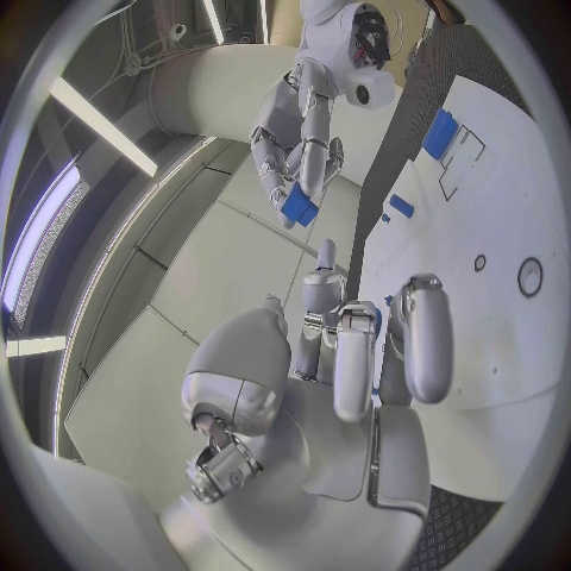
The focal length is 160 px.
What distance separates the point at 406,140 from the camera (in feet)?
0.880

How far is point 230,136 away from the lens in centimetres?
128.7

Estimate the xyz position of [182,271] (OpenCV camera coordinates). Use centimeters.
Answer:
(-80.5, -8.9, 108.8)

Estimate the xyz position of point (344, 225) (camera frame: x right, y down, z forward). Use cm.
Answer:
(46.9, -40.3, 125.1)

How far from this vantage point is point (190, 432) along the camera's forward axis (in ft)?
2.609

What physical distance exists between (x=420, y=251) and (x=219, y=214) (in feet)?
4.518

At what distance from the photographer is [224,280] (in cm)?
110.4

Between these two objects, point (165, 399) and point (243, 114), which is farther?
point (243, 114)

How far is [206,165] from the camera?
1.870m

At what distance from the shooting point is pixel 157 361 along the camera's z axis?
34.77 inches

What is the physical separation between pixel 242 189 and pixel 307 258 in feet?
2.520

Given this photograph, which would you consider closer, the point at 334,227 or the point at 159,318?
the point at 159,318

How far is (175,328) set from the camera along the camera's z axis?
96.6 centimetres

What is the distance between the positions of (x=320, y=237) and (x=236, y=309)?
2.495 feet

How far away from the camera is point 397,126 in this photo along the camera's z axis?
32.7 cm

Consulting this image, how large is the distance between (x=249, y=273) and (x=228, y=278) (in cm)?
15.0

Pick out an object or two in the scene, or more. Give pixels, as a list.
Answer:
- blue block [440,132]

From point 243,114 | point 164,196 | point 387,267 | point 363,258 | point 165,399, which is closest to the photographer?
point 387,267
